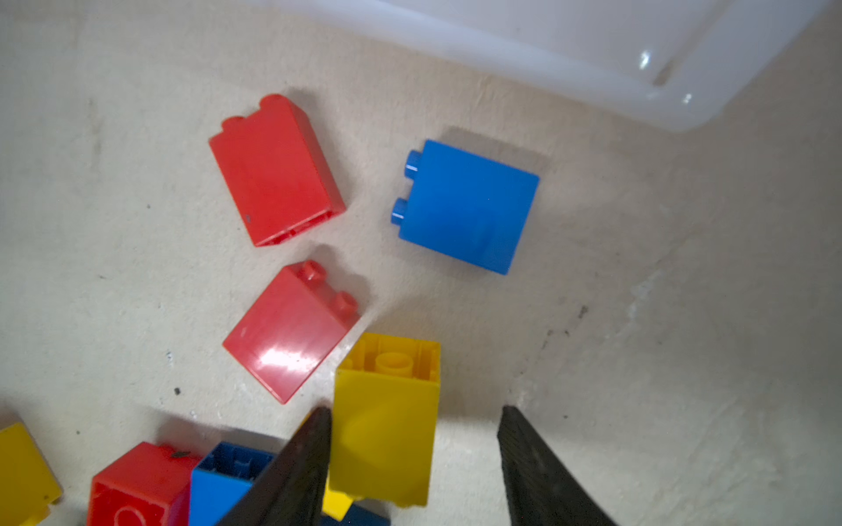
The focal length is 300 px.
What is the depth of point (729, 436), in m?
0.112
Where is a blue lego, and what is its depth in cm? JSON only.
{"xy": [463, 212], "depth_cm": 9.7}
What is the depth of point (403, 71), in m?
0.108
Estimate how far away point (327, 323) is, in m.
0.107
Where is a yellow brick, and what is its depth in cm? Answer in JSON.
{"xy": [390, 369], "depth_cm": 9.3}
